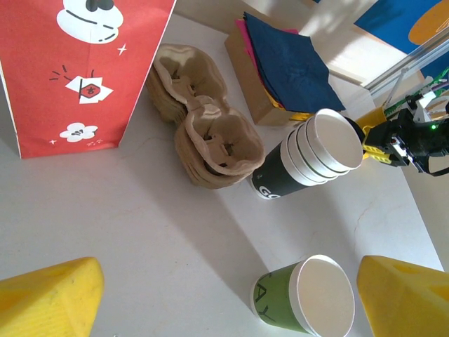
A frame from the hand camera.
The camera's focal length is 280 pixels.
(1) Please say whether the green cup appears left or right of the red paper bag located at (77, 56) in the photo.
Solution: right
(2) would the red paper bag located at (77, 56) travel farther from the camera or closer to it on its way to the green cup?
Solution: farther
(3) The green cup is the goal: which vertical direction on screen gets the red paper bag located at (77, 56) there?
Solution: down
